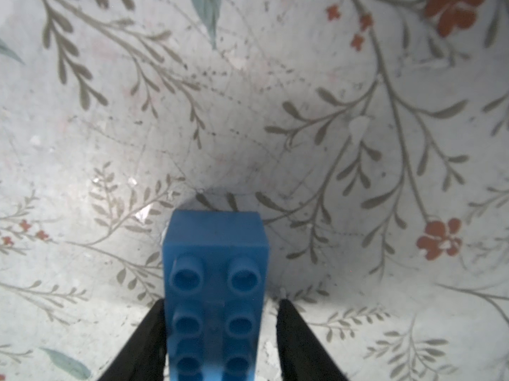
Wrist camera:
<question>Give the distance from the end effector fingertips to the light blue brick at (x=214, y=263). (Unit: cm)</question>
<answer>Something like 3.7 centimetres.</answer>
